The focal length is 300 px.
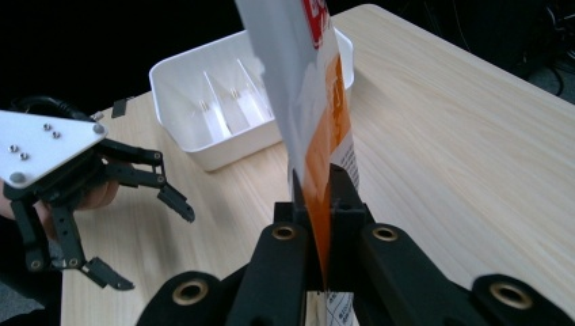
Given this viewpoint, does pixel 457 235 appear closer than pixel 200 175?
Yes

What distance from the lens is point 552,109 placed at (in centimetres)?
34.4

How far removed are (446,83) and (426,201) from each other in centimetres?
19.6

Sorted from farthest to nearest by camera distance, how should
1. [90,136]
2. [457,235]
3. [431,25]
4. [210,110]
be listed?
1. [431,25]
2. [210,110]
3. [457,235]
4. [90,136]

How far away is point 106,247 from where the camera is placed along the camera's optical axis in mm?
331

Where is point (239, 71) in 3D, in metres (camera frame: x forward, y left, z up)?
(0.437, 0.071, 0.135)

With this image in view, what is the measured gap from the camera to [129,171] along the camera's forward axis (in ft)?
0.85

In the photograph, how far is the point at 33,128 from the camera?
7.71 inches

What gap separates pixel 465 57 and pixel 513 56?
0.99 metres

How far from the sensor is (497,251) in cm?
25.7

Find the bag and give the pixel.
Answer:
(319,102)

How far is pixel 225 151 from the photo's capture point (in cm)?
34.3

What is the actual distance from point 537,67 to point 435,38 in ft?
4.03

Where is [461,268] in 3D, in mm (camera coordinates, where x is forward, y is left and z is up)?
(254, -152, -92)

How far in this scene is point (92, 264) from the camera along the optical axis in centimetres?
22.5

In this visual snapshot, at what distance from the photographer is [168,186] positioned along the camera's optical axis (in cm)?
26.6

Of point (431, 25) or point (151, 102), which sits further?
point (431, 25)

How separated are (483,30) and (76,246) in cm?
145.1
